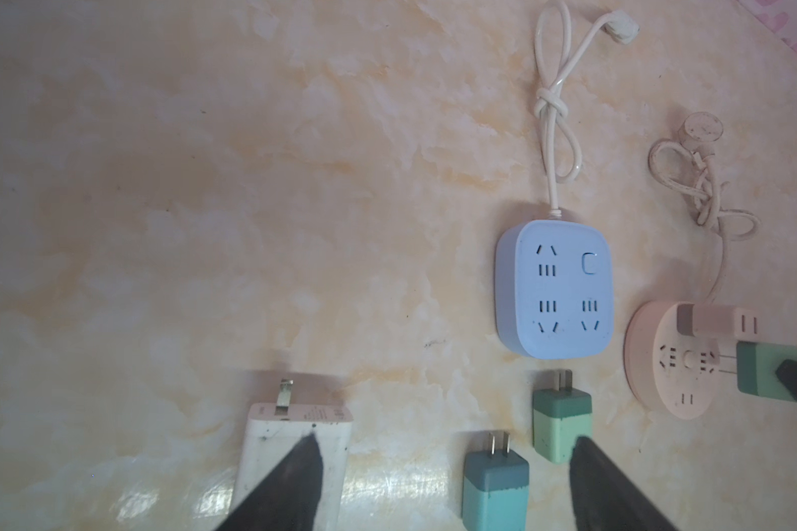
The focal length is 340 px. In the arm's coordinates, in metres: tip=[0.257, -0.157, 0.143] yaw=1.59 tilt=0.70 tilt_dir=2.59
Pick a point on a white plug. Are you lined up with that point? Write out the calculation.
White plug: pixel (622, 27)
Spot straight below the gripper: (348, 371)
Error right in the picture ≈ 0.241 m
Error up in the picture ≈ 0.283 m
Picture right, in the arm's axes = (cos(yaw), sin(yaw)) = (cos(1.59), sin(1.59)) = (-0.019, 1.000)
Picture up, in the arm's axes = (-sin(yaw), cos(yaw)) = (-1.000, -0.019)
Move = error right · picture right + error up · picture up = 0.241 · (-0.019, 1.000) + 0.283 · (-1.000, -0.019) = (-0.288, 0.236) m
Target = tip + move = (0.257, -0.157) + (-0.288, 0.236) = (-0.031, 0.079) m
Distance to move = √((-0.288)² + 0.236²) = 0.372 m
Lined up (within 0.02 m)? 0.372 ≥ 0.02, so no
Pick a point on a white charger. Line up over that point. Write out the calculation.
White charger: pixel (279, 424)
Spot straight below the gripper: (348, 371)
Error right in the picture ≈ -0.039 m
Error up in the picture ≈ -0.017 m
Picture right, in the arm's axes = (cos(yaw), sin(yaw)) = (cos(1.59), sin(1.59)) = (-0.019, 1.000)
Picture up, in the arm's axes = (-sin(yaw), cos(yaw)) = (-1.000, -0.019)
Move = error right · picture right + error up · picture up = -0.039 · (-0.019, 1.000) + (-0.017) · (-1.000, -0.019) = (0.018, -0.039) m
Target = tip + move = (0.257, -0.157) + (0.018, -0.039) = (0.275, -0.196) m
Distance to move = √(0.018² + (-0.039)²) = 0.043 m
Lined up before moving (within 0.02 m)? 0.043 ≥ 0.02, so no
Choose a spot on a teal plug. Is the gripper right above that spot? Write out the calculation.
Teal plug: pixel (497, 470)
Spot straight below the gripper: (348, 371)
Error right in the picture ≈ 0.096 m
Error up in the picture ≈ -0.065 m
Picture right, in the arm's axes = (cos(yaw), sin(yaw)) = (cos(1.59), sin(1.59)) = (-0.019, 1.000)
Picture up, in the arm's axes = (-sin(yaw), cos(yaw)) = (-1.000, -0.019)
Move = error right · picture right + error up · picture up = 0.096 · (-0.019, 1.000) + (-0.065) · (-1.000, -0.019) = (0.063, 0.097) m
Target = tip + move = (0.257, -0.157) + (0.063, 0.097) = (0.320, -0.060) m
Distance to move = √(0.063² + 0.097²) = 0.116 m
Lined up (within 0.02 m)? 0.116 ≥ 0.02, so no
